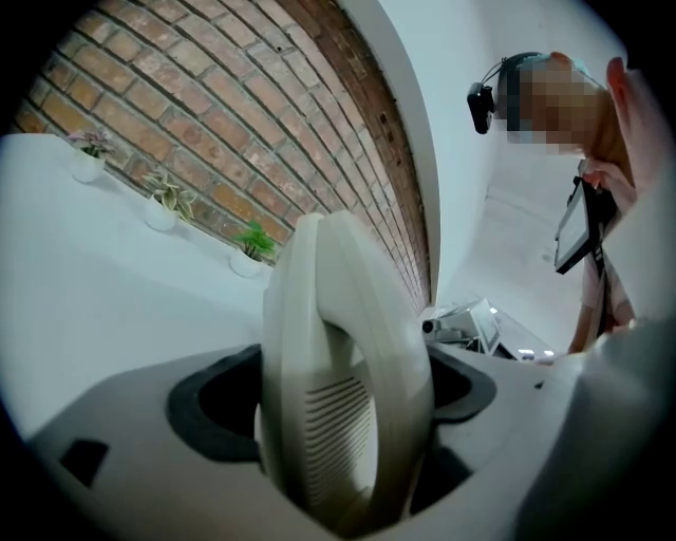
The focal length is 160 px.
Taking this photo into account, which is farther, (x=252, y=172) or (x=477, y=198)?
(x=477, y=198)

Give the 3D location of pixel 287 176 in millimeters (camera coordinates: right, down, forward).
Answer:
(-126, -232, 356)

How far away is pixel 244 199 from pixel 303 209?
0.161 m

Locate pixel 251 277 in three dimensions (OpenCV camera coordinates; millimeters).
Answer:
(-180, 16, 309)

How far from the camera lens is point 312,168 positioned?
381mm

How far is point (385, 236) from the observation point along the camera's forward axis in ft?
2.439

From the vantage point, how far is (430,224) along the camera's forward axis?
862 millimetres

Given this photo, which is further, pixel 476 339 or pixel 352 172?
pixel 352 172

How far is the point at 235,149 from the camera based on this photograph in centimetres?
25.4

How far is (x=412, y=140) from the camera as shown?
0.465 meters

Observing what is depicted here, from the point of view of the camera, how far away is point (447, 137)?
446mm

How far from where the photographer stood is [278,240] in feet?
1.406

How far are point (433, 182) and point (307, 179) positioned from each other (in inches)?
21.16

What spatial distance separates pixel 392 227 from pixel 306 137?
0.559m

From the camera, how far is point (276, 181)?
1.134ft

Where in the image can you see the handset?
(336, 370)

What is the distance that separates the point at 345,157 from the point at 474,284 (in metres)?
3.390

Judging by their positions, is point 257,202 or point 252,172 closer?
point 252,172
